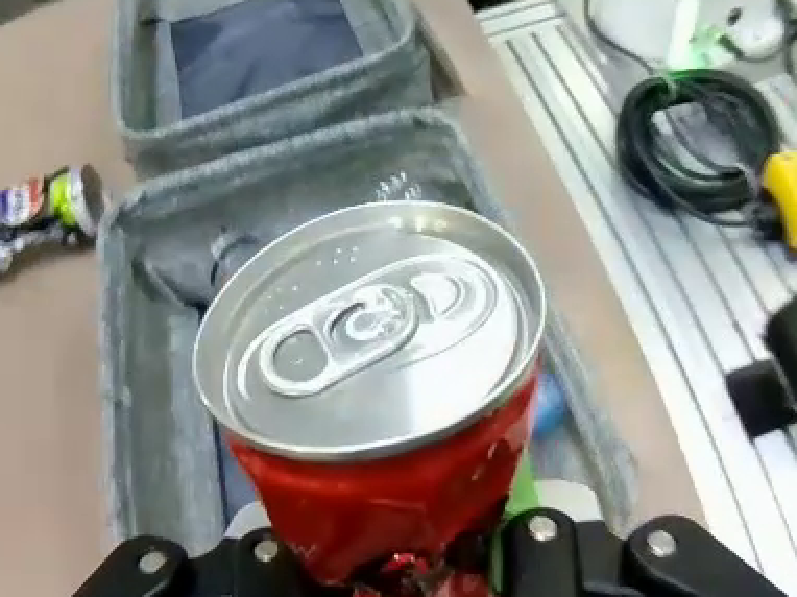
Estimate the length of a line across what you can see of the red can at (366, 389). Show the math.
Physical size ≈ 4.8 cm
Edges: (240, 459), (542, 294)
Size in pixels = √((542 − 240)² + (459 − 294)²) = 344 px
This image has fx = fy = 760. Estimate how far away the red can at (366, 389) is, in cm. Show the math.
Depth = focal length × physical size / size in pixels = 760 × 4.8 / 344 = 10.6 cm
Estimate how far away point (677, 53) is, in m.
0.650
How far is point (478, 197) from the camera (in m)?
0.406
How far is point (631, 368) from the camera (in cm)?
39.5
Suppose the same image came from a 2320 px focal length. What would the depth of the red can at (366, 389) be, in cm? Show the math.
Depth = focal length × physical size / size in pixels = 2320 × 4.8 / 344 = 32.4 cm
